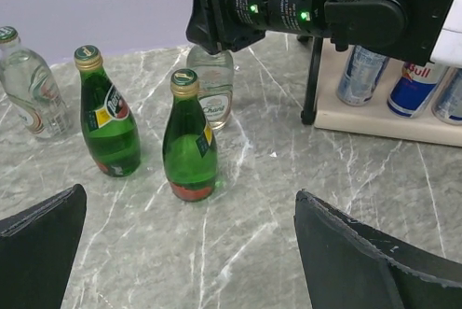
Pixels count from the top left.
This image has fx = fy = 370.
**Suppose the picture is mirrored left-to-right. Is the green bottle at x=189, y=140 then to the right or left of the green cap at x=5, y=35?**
Left

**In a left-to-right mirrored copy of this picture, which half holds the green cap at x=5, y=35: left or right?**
Right

